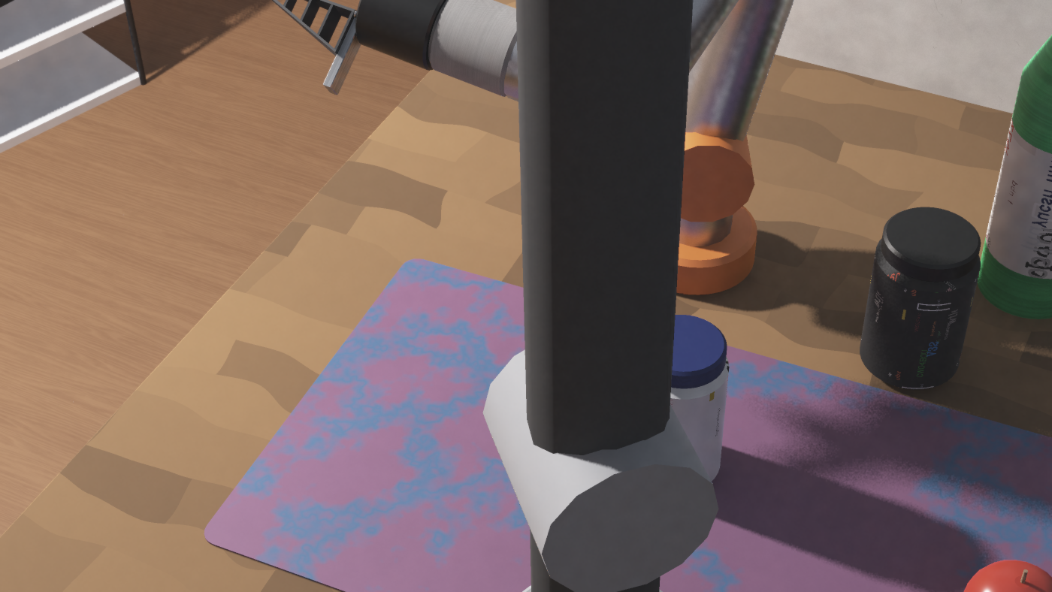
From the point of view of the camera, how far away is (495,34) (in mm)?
1052

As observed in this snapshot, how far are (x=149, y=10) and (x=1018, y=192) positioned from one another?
6.308 ft

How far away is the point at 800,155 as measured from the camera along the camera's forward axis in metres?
1.39

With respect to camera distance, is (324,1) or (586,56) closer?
(586,56)

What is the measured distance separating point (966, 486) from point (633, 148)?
527mm

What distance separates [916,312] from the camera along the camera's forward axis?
3.715 feet

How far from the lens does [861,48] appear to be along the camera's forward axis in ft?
4.79

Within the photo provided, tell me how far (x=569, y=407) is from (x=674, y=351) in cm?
26.2

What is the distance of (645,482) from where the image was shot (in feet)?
2.68

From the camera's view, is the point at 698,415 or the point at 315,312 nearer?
the point at 698,415

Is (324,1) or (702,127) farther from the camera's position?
(702,127)

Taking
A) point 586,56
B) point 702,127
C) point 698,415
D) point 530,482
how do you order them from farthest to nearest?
point 702,127 → point 698,415 → point 530,482 → point 586,56

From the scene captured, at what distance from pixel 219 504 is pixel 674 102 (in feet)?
1.79

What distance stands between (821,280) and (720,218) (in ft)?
0.36

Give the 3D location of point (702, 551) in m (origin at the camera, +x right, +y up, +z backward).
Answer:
(0.114, -0.165, -1.081)

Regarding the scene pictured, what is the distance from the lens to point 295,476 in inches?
44.64

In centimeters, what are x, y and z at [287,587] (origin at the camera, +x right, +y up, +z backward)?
(-15.2, -18.6, -106.5)

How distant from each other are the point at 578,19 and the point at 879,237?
27.98 inches

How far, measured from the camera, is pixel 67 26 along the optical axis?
248.0 centimetres

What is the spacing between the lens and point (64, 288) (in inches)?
89.36

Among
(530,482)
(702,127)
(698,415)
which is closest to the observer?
(530,482)

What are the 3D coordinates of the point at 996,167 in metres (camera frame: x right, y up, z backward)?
(0.387, 0.105, -1.376)

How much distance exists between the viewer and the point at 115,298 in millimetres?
2253
